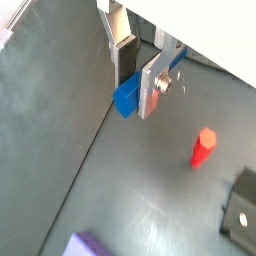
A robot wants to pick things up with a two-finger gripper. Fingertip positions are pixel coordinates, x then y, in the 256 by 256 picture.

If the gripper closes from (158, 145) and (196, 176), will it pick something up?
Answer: No

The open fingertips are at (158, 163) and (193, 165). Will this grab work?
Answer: No

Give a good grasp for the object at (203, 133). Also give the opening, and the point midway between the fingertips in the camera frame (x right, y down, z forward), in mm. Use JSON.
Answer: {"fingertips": [[189, 137], [216, 159]], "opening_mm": 45, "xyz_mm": [118, 22, 237]}

